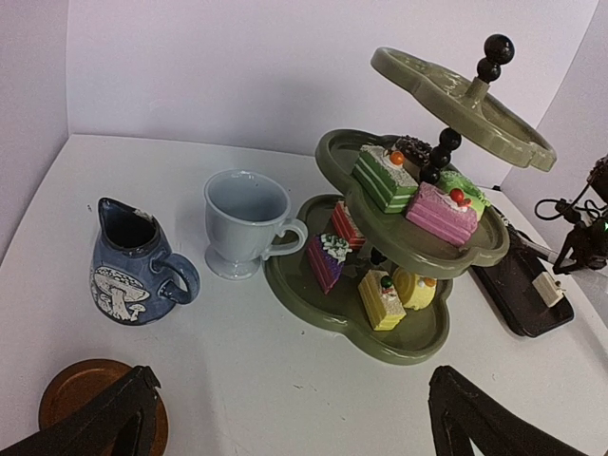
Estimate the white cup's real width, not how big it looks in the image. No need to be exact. 0.09 meters.
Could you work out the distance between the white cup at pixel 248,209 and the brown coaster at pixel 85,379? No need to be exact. 0.24 meters.
